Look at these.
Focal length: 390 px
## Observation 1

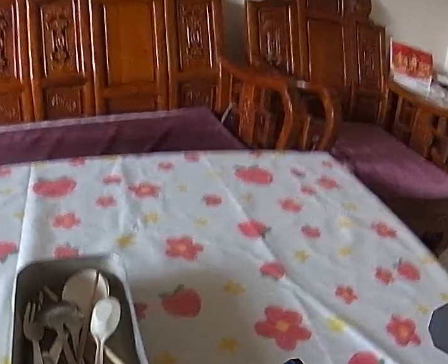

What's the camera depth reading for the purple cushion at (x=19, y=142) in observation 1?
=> 1.081m
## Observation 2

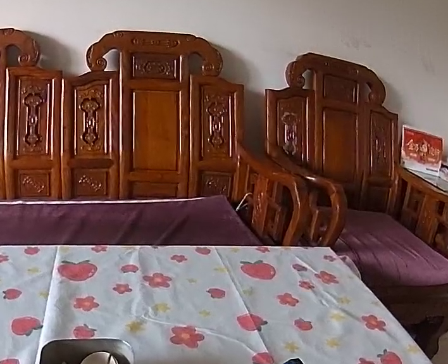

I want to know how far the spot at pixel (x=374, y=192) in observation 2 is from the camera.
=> 1.753m
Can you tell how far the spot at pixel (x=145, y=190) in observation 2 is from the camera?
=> 1.479m
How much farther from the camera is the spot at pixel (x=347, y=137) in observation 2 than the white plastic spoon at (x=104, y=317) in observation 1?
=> 1.342m
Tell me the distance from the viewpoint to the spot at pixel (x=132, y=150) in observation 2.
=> 1.457m
